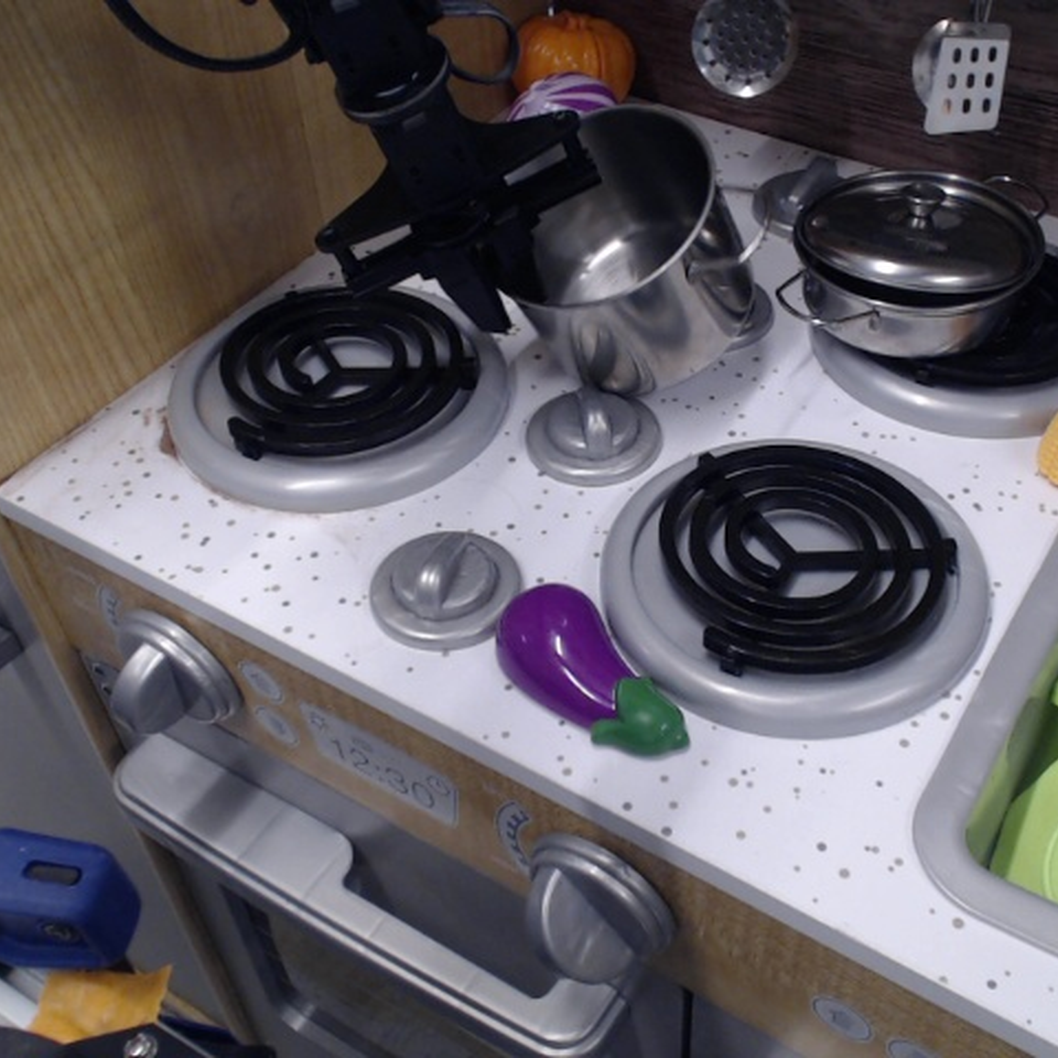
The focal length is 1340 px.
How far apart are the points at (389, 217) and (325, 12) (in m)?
0.08
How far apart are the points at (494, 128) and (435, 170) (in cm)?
3.7
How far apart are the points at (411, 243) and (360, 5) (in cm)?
9.8
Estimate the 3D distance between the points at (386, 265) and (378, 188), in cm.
2.7
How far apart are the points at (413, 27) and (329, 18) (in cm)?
2.6
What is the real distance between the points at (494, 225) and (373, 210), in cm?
4.4
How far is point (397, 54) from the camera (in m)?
0.42
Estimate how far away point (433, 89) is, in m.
0.43
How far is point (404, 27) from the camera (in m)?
0.41
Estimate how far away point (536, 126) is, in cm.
47.5
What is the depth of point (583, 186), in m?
0.49
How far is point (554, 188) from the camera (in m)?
0.49
